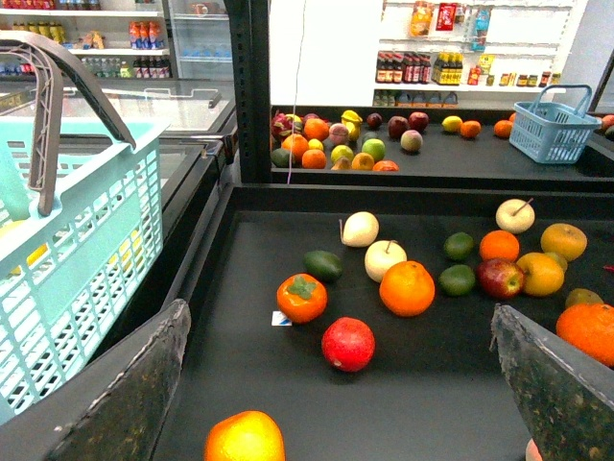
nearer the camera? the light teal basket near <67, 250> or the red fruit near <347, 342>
The light teal basket
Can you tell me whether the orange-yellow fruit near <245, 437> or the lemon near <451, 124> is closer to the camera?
The orange-yellow fruit
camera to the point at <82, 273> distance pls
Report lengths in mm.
355 millimeters
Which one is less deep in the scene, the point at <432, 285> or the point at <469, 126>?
The point at <432, 285>
